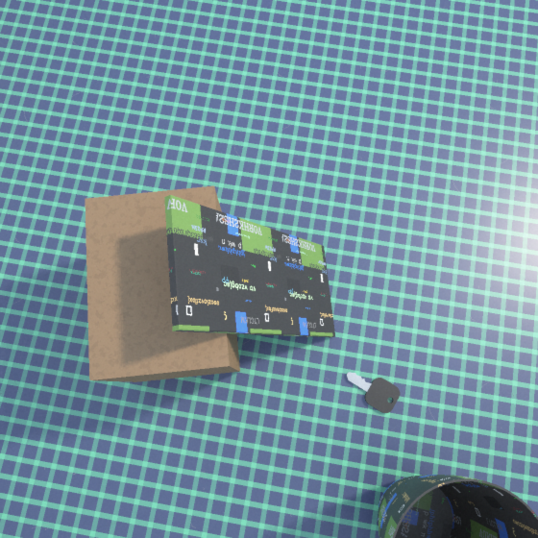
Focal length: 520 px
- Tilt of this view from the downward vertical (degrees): 13
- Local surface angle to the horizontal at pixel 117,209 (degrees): 0
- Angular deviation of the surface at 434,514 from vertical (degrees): 90
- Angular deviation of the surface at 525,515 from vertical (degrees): 5
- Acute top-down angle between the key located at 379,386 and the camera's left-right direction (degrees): 32
